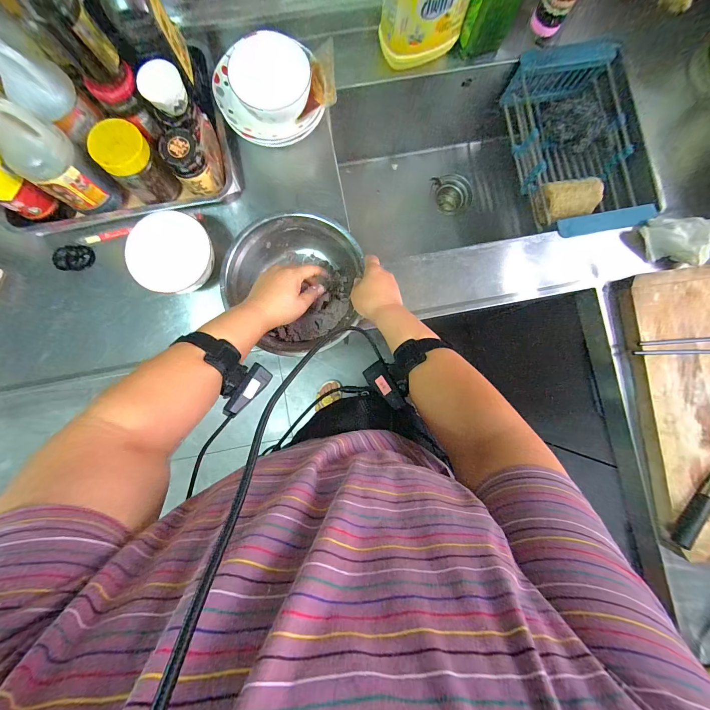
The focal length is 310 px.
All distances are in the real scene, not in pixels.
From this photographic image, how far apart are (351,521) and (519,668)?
0.326 feet

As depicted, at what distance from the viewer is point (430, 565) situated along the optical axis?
170 mm

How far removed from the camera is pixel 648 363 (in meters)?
0.546

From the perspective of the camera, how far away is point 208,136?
1.666 ft

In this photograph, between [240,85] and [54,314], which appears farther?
[54,314]

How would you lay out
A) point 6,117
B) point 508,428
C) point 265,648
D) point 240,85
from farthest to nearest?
point 240,85
point 6,117
point 508,428
point 265,648

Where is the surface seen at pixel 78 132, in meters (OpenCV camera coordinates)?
(-0.439, -0.353, 0.485)

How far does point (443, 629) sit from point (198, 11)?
91.4 cm

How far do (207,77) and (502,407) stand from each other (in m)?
0.728

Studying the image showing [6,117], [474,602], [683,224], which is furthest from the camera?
[683,224]

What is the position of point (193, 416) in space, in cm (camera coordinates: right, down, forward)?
(-17.0, 6.5, 32.0)

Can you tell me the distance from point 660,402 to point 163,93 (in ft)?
3.104

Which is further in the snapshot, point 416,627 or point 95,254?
point 95,254

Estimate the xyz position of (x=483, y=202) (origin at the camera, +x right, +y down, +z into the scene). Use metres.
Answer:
(0.377, -0.447, 0.892)

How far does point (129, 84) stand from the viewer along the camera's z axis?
1.474 feet

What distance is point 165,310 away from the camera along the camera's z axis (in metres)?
0.560

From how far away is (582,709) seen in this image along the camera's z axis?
12.1 centimetres

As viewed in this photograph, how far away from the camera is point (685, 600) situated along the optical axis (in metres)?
0.552

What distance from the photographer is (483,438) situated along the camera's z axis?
0.942ft

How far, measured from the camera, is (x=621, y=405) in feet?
1.923

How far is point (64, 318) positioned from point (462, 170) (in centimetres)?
100.8

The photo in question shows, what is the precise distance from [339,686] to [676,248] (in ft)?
2.668

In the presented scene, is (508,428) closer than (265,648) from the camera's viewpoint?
No
